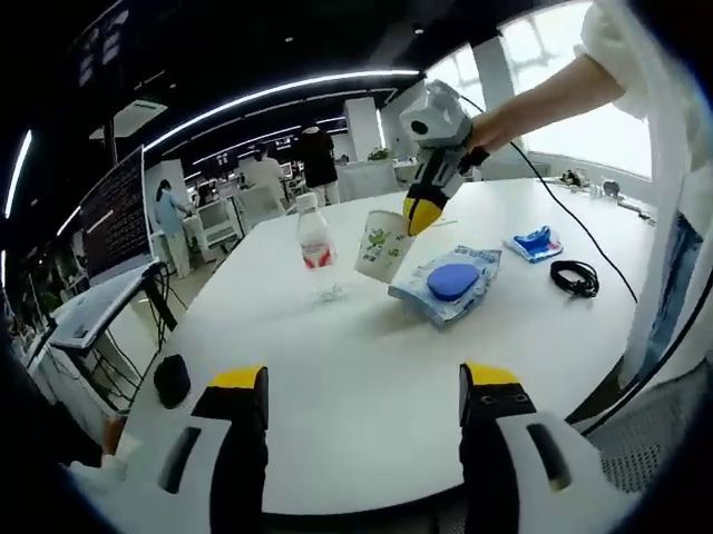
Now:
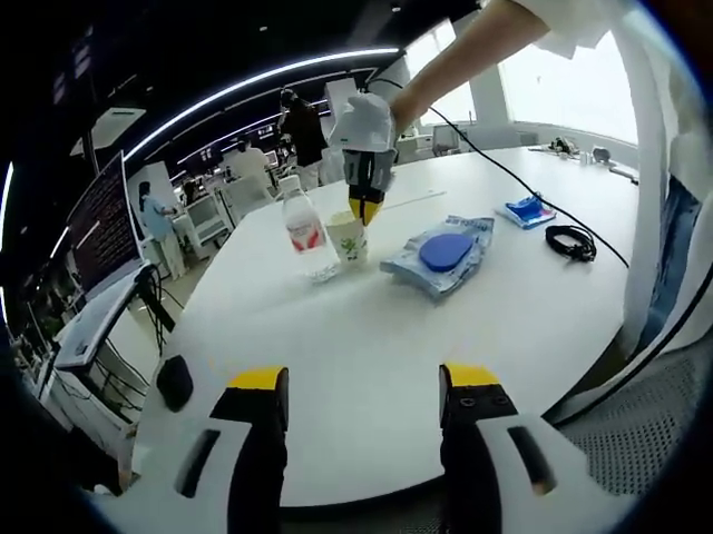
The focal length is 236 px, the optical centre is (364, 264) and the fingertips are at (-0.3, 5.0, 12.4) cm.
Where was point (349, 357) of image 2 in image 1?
[350, 376]
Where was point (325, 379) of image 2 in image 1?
[325, 395]
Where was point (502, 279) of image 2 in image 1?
[506, 312]
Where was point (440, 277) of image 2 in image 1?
[445, 306]
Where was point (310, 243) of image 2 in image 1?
[321, 261]
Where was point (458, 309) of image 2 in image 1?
[461, 338]
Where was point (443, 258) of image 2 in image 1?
[450, 287]
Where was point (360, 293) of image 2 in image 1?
[365, 315]
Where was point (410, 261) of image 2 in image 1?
[417, 288]
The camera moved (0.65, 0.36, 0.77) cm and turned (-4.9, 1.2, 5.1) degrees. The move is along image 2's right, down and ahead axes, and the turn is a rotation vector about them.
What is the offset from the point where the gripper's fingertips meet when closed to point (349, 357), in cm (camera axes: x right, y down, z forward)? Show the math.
Same point in image 1: (350, 376)
Lens distortion: small
Without the rotation = (350, 376) rotated by (4.9, -1.2, -5.1) degrees = (354, 353)
Shift in x = 354 - 349 = 5 px, too small to triangulate
Depth ≈ 24.7 cm
Right of the camera ≈ -1.6 cm
Down from the camera ≈ 10.3 cm
Offset = (right, down, depth) - fingertips = (-1.6, 10.3, 24.7) - (-0.3, 5.0, 12.4) = (-1.3, 5.3, 12.3) cm
Would the fingertips close on that exact spot? no
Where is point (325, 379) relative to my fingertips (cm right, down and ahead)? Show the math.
Same point in image 1: (325, 395)
Lens distortion: too large to triangulate
Depth ≈ 22.8 cm
Right of the camera ≈ -4.1 cm
Down from the camera ≈ 12.3 cm
Offset = (right, down, depth) - fingertips = (-4.1, 12.3, 22.8) - (-0.3, 5.0, 12.4) = (-3.8, 7.3, 10.4) cm
Would the fingertips close on that exact spot? no
